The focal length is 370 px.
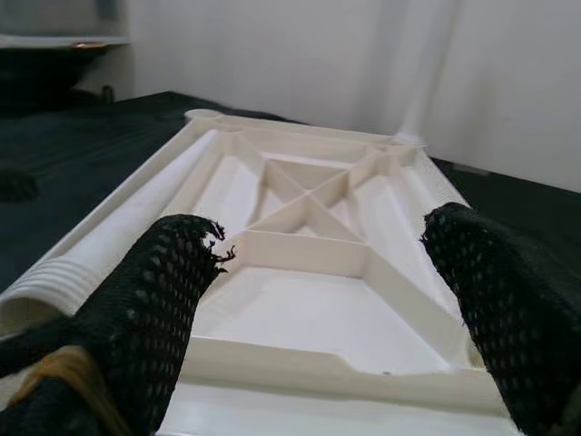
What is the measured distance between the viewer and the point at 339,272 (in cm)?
31.5

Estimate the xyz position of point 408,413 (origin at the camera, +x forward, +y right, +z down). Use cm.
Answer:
(20.2, 6.5, 11.1)

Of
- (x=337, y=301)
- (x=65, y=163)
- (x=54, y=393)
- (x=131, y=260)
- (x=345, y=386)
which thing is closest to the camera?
(x=54, y=393)

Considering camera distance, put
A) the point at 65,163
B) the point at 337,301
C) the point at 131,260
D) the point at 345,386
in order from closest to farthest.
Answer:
the point at 131,260, the point at 345,386, the point at 337,301, the point at 65,163

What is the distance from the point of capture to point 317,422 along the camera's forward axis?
0.633 ft

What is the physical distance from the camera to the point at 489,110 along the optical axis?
55.1 centimetres

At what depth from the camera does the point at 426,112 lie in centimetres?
56.9

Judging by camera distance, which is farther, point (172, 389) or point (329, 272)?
point (329, 272)

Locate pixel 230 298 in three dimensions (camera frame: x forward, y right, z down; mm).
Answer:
(272, -45, 63)

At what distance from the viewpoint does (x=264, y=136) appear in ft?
1.783

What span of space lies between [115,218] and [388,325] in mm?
220

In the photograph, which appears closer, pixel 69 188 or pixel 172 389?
pixel 172 389

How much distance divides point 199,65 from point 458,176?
1.828 ft

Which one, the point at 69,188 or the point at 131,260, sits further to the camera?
the point at 69,188

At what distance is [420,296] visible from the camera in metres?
0.263

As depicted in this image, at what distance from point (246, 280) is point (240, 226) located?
70 millimetres

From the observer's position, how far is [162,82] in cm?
81.8

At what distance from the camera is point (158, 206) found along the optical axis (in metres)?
0.317

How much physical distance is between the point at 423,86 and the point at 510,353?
1.820 feet

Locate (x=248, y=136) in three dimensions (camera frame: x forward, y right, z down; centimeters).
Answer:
(53.9, -6.3, -11.1)

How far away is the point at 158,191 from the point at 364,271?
0.200 metres

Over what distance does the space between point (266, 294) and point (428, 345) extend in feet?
0.402

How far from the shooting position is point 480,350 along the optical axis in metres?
0.077
